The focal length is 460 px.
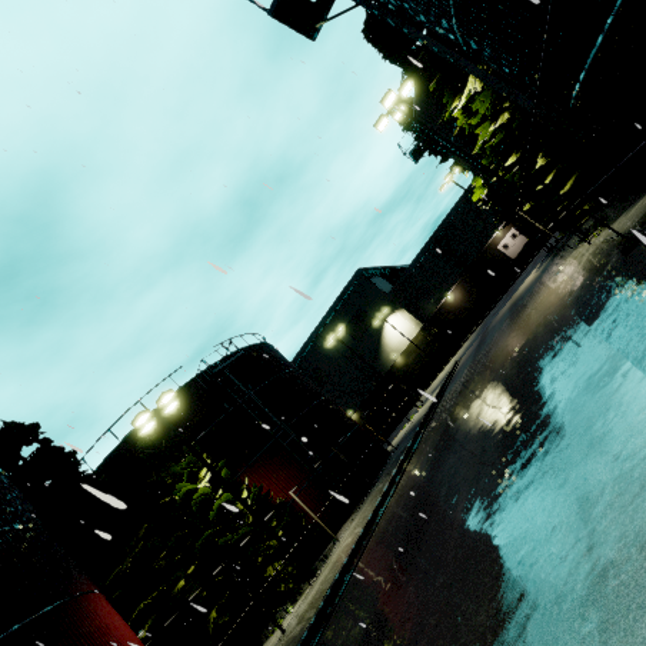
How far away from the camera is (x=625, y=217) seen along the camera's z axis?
13057 millimetres

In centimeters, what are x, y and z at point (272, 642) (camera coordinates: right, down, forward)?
(-169, 1143, 1833)

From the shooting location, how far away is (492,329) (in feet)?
105

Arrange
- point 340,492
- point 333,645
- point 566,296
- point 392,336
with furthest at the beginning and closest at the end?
point 392,336 → point 340,492 → point 566,296 → point 333,645

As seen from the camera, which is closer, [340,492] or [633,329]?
[633,329]

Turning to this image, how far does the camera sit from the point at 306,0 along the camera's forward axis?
12476 millimetres

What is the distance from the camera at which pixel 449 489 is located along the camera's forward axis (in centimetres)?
1013

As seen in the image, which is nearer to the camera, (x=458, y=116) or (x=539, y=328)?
(x=539, y=328)

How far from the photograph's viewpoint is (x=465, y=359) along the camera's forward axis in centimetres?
3517

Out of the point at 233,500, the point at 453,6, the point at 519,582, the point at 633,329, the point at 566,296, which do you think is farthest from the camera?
the point at 233,500

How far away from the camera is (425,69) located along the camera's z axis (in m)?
17.1

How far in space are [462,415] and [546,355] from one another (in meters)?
6.02

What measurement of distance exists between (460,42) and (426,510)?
11088 millimetres

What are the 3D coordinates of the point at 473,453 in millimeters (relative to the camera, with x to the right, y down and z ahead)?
(3423, 2861, 10372)

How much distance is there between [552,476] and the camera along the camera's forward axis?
5656 millimetres

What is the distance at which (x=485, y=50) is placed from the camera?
32.0 ft

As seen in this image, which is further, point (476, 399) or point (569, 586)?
point (476, 399)

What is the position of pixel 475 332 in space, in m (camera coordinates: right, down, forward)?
(17.70, 0.88, 51.66)

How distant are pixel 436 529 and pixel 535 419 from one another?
2.81 meters

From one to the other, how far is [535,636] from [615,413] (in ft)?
8.46

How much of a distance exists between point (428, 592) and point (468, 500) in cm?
182

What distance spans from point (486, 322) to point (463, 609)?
1828 inches

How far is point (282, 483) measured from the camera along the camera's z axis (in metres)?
27.1
